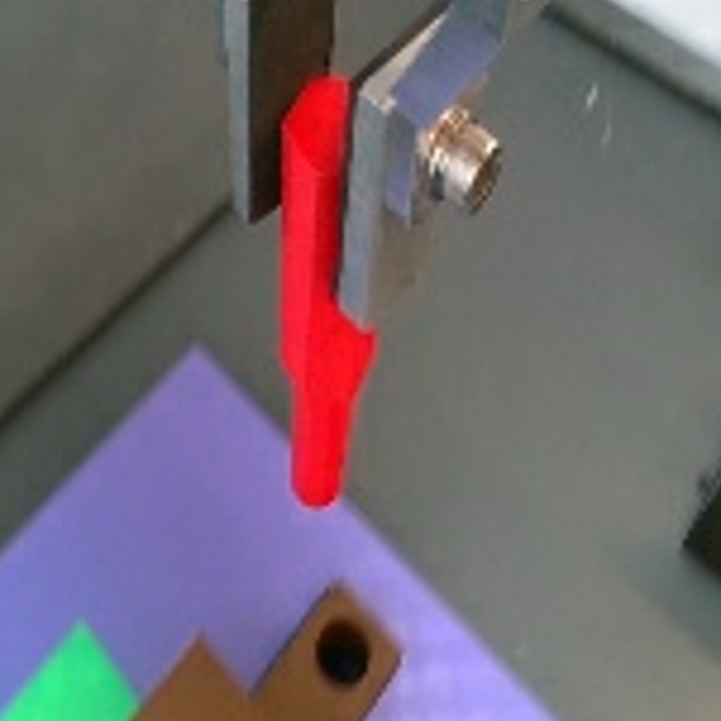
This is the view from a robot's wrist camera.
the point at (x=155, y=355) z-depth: 39 centimetres
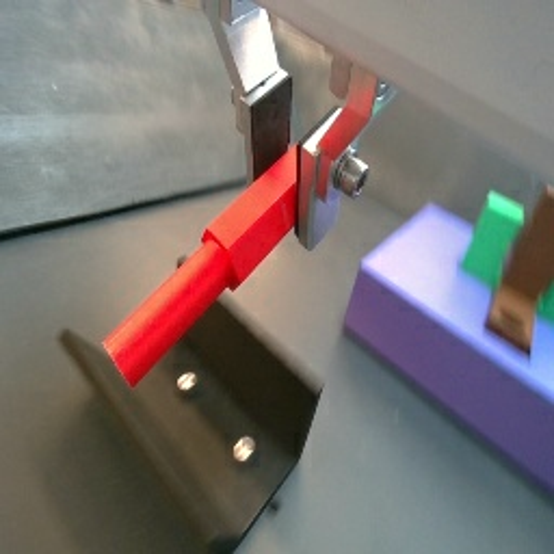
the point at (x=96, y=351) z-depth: 20 centimetres
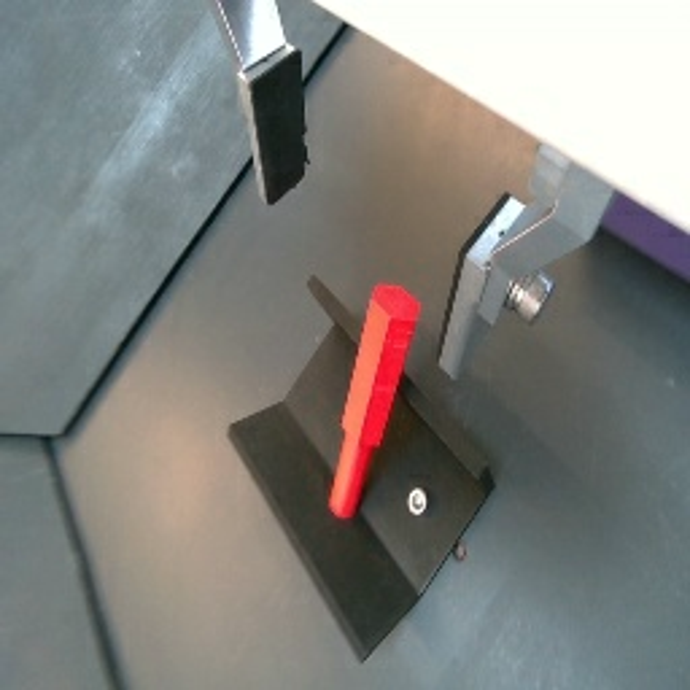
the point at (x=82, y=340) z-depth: 34 centimetres
